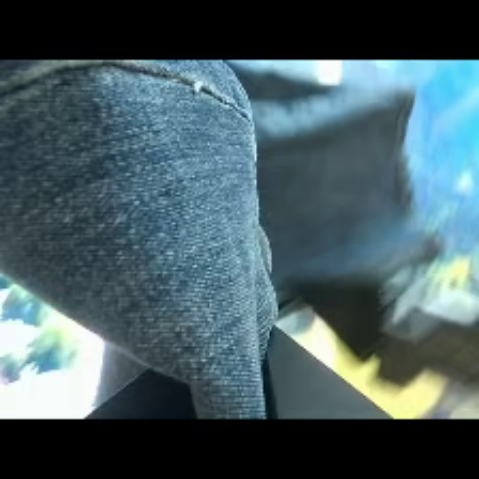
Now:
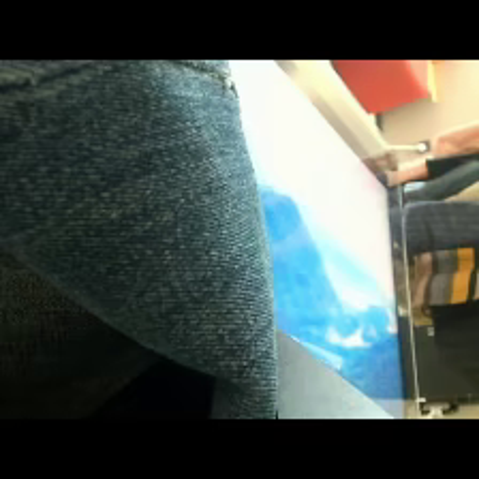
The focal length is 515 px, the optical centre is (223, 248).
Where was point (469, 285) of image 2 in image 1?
out of view
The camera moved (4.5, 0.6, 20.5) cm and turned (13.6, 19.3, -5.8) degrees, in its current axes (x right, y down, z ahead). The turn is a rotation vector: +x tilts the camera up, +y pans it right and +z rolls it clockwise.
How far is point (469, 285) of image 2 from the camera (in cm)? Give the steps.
Same point in image 1: out of view, so can't triangulate
Depth by eye: about 99.2 cm
